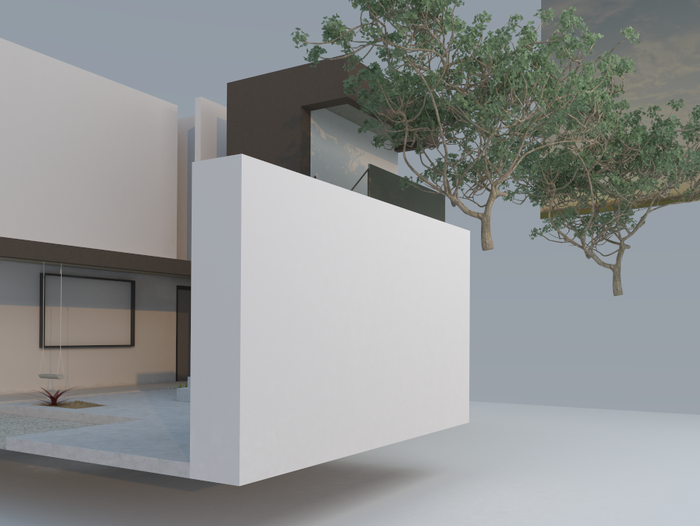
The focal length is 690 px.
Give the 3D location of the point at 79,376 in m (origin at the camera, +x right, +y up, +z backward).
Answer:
(-4.90, -2.06, -12.48)

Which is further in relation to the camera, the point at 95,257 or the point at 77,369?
the point at 77,369

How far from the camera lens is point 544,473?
8.30 m

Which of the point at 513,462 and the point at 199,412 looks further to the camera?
the point at 513,462

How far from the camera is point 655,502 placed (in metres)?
6.88

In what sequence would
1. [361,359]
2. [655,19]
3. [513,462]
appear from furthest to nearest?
[655,19], [513,462], [361,359]

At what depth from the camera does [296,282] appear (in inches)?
216

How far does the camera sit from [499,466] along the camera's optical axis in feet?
28.7

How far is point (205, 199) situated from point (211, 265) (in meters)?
0.50

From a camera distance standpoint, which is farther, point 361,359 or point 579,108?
point 579,108

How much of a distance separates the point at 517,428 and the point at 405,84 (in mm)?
6465

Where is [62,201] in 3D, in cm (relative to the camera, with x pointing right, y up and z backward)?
(-508, 107, -1248)

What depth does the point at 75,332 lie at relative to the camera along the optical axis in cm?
1247

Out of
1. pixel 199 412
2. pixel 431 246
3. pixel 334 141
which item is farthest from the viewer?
pixel 334 141

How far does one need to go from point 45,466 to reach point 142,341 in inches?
201

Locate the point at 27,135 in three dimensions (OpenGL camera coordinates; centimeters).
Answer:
(-542, 213, -1203)

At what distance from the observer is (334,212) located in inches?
236

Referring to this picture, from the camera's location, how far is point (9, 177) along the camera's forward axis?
11694 millimetres

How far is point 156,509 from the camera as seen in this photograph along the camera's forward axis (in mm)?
6592

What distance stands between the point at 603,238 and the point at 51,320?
1248cm

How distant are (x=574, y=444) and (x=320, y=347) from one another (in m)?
6.54

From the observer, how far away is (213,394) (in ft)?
16.4

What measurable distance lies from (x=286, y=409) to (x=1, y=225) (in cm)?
826
